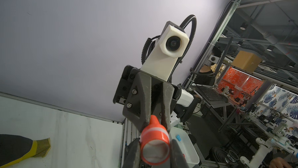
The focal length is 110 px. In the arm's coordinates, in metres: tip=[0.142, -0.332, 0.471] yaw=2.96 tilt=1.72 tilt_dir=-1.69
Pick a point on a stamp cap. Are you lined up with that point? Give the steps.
Stamp cap: pixel (155, 140)
Going straight down, the gripper lands at: (156, 146)
Error right in the picture: about -0.006 m
Error up in the picture: about -0.008 m (measured in the arm's xy plane; from this camera angle, the point appears above the landing spot)
Picture right, in the arm's axes = (cos(yaw), sin(yaw)) = (cos(2.96), sin(2.96)) = (-0.984, 0.181)
Picture up, in the arm's axes = (-sin(yaw), cos(yaw)) = (-0.181, -0.984)
Move = error right * picture right + error up * picture up = -0.006 * (-0.984, 0.181) + (-0.008) * (-0.181, -0.984) = (0.007, 0.007) m
Goal = tip + move = (0.142, -0.332) + (0.007, 0.007) = (0.149, -0.325) m
Distance to move = sqrt(0.007^2 + 0.007^2) = 0.010 m
Lined up (within 0.02 m)? 0.010 < 0.02, so yes
